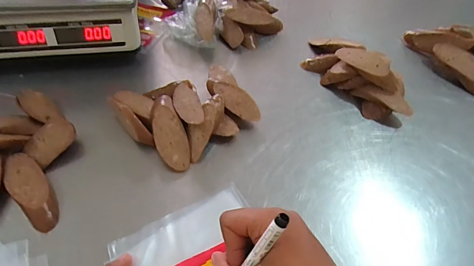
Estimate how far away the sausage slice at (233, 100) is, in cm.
46.5
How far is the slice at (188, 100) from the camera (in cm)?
45.0
